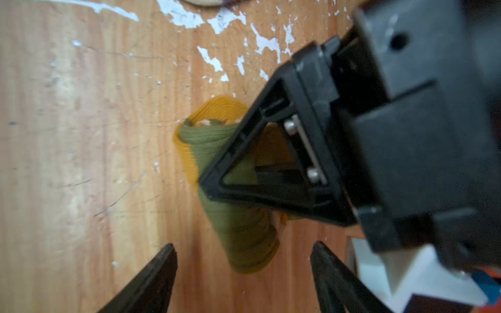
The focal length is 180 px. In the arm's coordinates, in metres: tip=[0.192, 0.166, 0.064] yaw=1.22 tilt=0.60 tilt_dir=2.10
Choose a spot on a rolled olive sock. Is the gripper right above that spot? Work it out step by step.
Rolled olive sock: at (238, 230)
Spot straight below the gripper: (234, 240)
Offset right in the picture ≈ 0.002 m
Offset up in the picture ≈ 0.005 m
Picture right, in the arm's axes = (cos(yaw), sin(yaw)) = (cos(1.22), sin(1.22)) = (0.344, 0.939)
Picture up, in the arm's axes = (-sin(yaw), cos(yaw)) = (-0.939, 0.344)
Move = offset right * picture right + offset up * picture up = 0.002 * (0.344, 0.939) + 0.005 * (-0.939, 0.344) = (-0.004, 0.004) m
Goal = tip + move = (0.192, 0.166) + (-0.004, 0.004) = (0.188, 0.170) m
Distance to move = sqrt((-0.004)^2 + 0.004^2) = 0.006 m
Lined up (within 0.02 m)? 0.006 < 0.02, so yes
